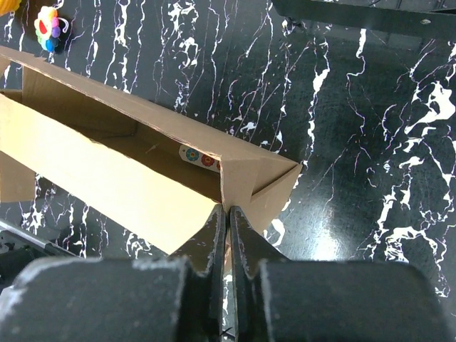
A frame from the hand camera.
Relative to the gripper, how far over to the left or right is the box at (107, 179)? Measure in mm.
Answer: Should be 92 mm to the left.
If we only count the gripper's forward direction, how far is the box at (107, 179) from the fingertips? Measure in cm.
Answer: Looks like 5.3 cm.
